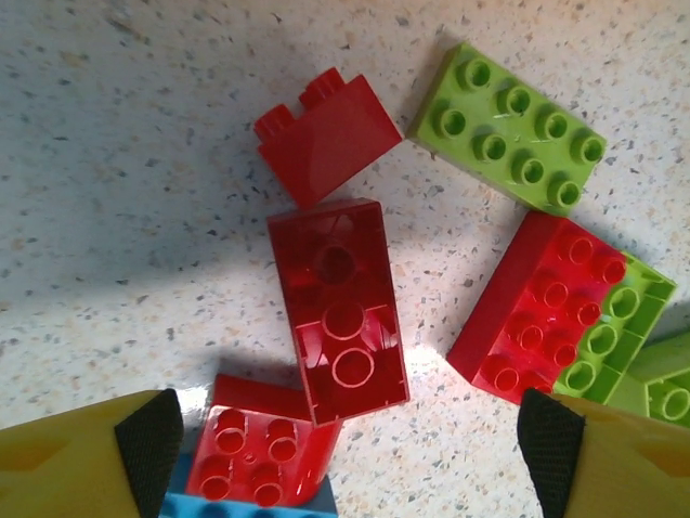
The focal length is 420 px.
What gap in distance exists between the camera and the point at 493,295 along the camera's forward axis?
0.151 metres

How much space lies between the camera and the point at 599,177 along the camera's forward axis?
15.7cm

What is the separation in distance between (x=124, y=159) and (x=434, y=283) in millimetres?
108

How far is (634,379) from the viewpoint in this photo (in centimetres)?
15.8

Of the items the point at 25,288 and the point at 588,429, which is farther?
the point at 25,288

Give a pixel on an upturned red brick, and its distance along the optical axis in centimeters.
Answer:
(339, 313), 12.4 centimeters

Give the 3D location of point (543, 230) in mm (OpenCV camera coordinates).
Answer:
(68, -10, 143)

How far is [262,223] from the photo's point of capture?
0.134 metres

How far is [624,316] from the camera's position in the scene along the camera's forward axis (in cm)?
15.9

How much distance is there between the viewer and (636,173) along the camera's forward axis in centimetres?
16.1

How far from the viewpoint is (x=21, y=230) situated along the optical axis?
12.0 cm

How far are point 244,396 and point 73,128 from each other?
0.306 ft

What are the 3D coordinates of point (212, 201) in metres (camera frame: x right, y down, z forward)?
(-0.041, -0.018, 0.130)

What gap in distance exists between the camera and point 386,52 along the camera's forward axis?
0.131 metres

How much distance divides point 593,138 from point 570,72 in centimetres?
2.8

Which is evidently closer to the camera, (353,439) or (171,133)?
(171,133)

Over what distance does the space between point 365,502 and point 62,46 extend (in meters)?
0.183

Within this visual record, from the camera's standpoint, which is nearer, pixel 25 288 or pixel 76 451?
pixel 76 451
